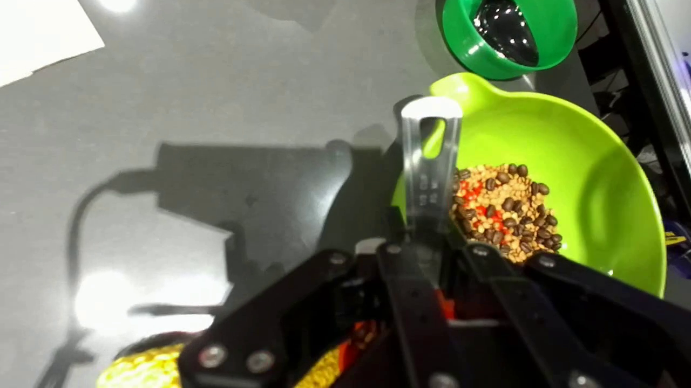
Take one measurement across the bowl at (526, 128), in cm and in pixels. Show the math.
Physical span ≈ 18.9 cm
Opposite edges: (448, 76), (665, 258)
Span in pixels = √((665 − 448)² + (258 − 76)²) = 283 px
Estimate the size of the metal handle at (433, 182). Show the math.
Physical span ≈ 4.9 cm
Opposite edges: (431, 96), (435, 231)
Span in pixels = √((435 − 431)² + (231 − 96)²) = 135 px
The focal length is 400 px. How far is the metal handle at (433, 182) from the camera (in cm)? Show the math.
Distance = focal length × physical span / span in pixels = 400 × 4.9 / 135 = 14.5 cm
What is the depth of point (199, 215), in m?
0.272
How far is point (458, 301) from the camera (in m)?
0.132
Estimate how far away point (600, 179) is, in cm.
29.9
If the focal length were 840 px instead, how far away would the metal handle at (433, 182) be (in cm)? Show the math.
Distance = focal length × physical span / span in pixels = 840 × 4.9 / 135 = 30.5 cm
